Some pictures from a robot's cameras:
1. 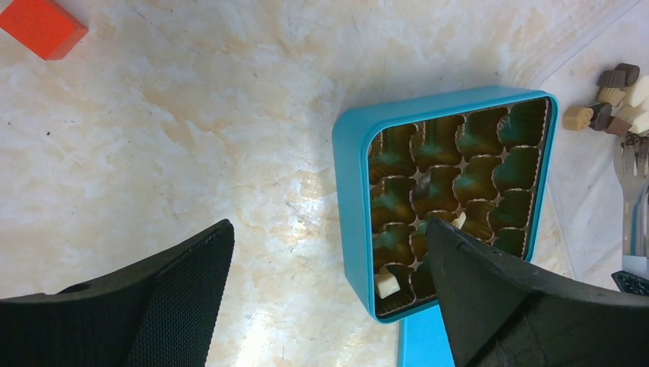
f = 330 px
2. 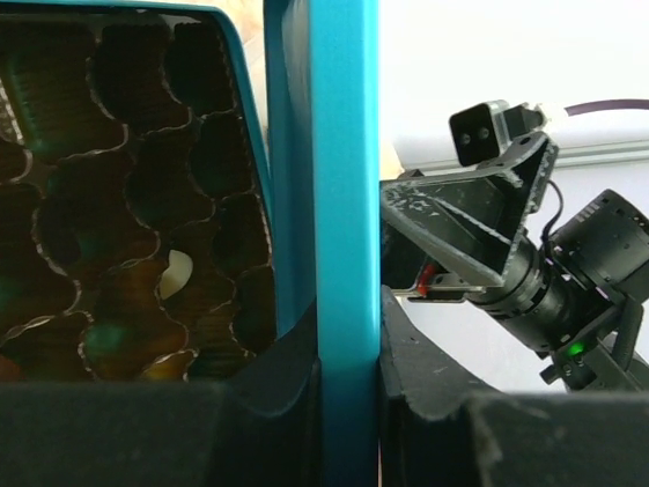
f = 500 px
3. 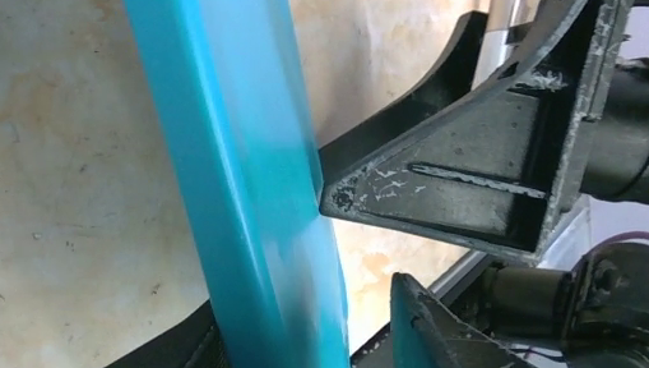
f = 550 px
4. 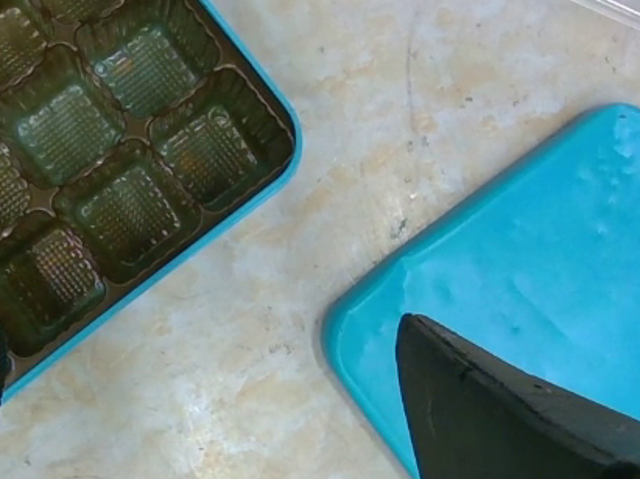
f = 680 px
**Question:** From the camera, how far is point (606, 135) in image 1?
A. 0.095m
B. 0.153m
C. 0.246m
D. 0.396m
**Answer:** D

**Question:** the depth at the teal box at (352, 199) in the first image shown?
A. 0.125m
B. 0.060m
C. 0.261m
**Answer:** C

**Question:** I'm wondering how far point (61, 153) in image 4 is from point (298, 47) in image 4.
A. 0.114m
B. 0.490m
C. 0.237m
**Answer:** A

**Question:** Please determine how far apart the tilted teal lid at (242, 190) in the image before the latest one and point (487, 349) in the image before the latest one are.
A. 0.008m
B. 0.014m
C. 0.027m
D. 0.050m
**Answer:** D

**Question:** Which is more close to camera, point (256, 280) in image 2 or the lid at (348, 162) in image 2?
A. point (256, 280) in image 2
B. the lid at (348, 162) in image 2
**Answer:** B

